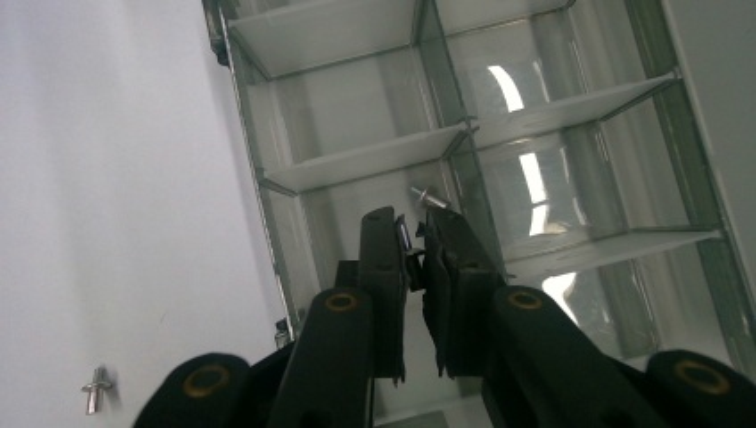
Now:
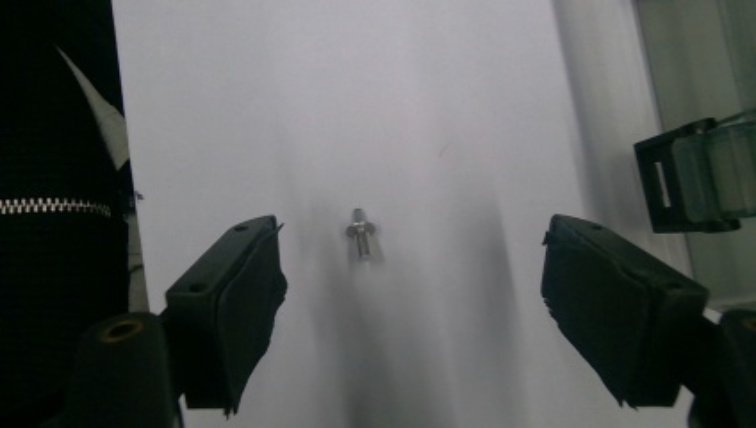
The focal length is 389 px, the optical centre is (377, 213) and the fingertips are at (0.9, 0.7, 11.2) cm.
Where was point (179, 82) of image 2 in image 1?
out of view
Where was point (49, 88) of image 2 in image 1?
out of view
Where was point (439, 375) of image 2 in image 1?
out of view
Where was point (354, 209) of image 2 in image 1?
[94, 371]
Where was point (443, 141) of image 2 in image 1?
[162, 310]
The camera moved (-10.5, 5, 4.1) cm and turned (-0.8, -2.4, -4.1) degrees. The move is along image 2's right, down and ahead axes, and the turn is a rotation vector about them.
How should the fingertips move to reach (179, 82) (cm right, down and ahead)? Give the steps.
Same point in image 1: out of view, so can't triangulate
Estimated depth ≈ 12.8 cm
Right of the camera = (x - centre x) · depth / focal length = (179 - 377) · 12.8 / 389 = -6.5 cm
Down from the camera = (y - centre y) · depth / focal length = (82 - 213) · 12.8 / 389 = -4.3 cm
Offset = (right, down, depth) - fingertips = (-6.5, -4.3, 12.8) - (0.9, 0.7, 11.2) = (-7.4, -5.0, 1.6) cm
Between the fingers? no
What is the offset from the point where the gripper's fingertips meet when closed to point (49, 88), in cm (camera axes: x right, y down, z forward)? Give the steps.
Same point in image 1: out of view, so can't triangulate
Estimated depth ≈ 18.2 cm
Right of the camera ≈ -15.5 cm
Down from the camera ≈ -5.9 cm
Offset = (right, down, depth) - fingertips = (-15.5, -5.9, 18.2) - (0.9, 0.7, 11.2) = (-16.4, -6.6, 7.0) cm
Between the fingers? no
